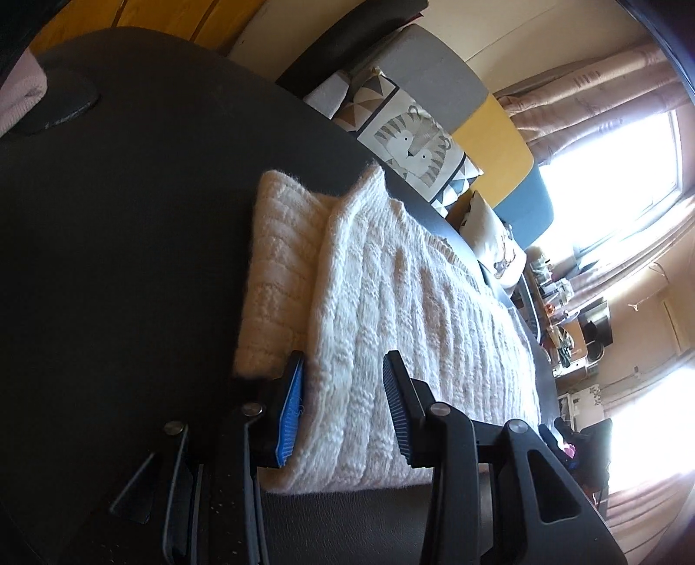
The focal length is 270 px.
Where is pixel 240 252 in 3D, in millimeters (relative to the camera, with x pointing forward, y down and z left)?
(160, -23, 66)

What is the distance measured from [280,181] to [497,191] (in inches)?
42.07

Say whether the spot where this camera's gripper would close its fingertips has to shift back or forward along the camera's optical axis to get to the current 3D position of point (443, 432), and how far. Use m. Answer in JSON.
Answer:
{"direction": "back", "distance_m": 0.063}

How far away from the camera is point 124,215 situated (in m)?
0.11

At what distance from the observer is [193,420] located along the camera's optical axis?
0.10 metres

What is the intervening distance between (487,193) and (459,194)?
0.20m

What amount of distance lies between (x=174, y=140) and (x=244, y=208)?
9.1 cm

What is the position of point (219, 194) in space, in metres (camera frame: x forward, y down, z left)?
(0.167, -0.066, 0.090)

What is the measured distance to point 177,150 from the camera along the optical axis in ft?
0.51

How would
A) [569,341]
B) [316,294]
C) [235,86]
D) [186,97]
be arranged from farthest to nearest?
1. [569,341]
2. [235,86]
3. [186,97]
4. [316,294]

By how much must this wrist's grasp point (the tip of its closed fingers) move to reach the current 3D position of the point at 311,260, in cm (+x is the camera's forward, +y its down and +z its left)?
(2.9, -5.1, 2.0)

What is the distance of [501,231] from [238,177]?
3.458ft

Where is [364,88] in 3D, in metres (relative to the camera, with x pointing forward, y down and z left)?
(0.636, -0.600, -0.061)

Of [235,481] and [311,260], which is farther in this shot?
[311,260]

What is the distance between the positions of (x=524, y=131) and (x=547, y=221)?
47.2 cm

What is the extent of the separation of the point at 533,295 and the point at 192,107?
179.3 cm

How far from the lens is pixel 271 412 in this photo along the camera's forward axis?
0.258 ft

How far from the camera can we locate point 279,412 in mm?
79

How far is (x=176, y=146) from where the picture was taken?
0.16 metres

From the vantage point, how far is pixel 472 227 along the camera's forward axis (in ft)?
3.00

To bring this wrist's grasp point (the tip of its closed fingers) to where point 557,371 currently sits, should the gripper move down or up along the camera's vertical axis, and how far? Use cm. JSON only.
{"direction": "down", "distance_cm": 66.9}

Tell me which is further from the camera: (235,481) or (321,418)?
(321,418)

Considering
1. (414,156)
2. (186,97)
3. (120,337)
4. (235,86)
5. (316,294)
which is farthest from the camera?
(414,156)

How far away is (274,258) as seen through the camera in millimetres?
142

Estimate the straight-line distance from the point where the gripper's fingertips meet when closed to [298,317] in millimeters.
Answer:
32

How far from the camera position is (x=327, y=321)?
137 mm
